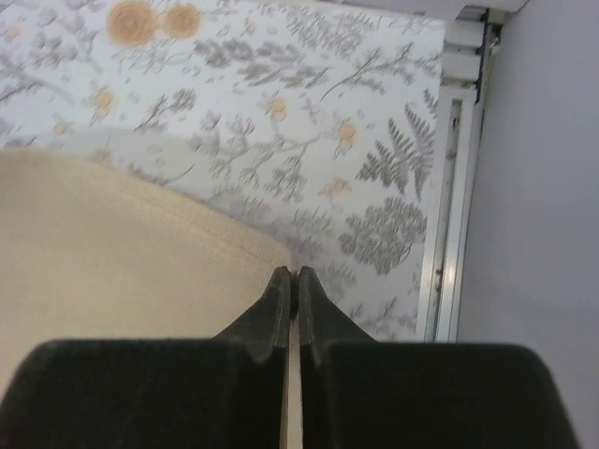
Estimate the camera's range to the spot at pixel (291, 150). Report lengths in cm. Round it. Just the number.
29
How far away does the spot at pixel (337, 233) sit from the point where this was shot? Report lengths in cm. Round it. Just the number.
28
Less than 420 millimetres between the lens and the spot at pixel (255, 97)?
Yes
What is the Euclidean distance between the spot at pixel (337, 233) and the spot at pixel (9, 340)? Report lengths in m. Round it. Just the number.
0.28
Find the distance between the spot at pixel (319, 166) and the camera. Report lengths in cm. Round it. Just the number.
29
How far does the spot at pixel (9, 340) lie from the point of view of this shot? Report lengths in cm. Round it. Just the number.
29
